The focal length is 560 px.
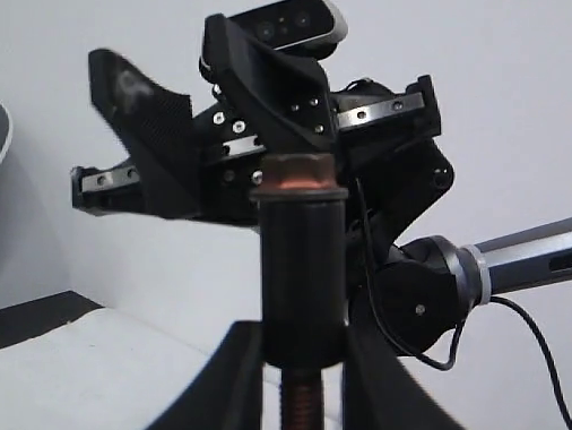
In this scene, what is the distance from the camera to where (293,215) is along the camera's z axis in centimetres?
11.0

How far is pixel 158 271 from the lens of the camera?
799mm

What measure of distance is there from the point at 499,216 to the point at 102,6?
0.57m

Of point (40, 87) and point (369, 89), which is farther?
point (40, 87)

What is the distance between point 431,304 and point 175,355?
1.762 ft

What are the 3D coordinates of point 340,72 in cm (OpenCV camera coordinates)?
(6.5, -16.7, 65.3)

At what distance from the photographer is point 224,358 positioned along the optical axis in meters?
0.10

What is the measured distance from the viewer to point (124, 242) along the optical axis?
2.649 ft

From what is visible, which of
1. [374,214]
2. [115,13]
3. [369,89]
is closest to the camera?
[369,89]

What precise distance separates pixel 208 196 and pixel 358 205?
0.263 feet

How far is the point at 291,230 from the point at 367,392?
1.37 inches

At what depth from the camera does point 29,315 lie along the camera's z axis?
75.4 centimetres

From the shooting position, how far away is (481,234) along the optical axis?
642 millimetres

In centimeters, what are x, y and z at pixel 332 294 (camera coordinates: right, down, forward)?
(0.9, 1.6, 11.3)

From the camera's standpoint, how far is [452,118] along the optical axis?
24.54 inches

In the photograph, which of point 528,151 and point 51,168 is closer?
point 528,151

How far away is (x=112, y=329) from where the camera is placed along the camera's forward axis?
0.79 metres

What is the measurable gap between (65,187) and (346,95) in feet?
2.17

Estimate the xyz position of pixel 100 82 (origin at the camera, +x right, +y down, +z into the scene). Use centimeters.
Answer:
(-5.9, -4.2, 17.9)

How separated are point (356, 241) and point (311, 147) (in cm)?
10.6

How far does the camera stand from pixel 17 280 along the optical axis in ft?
2.84

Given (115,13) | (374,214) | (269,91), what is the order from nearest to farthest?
(269,91) → (374,214) → (115,13)

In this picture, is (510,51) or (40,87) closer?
(510,51)
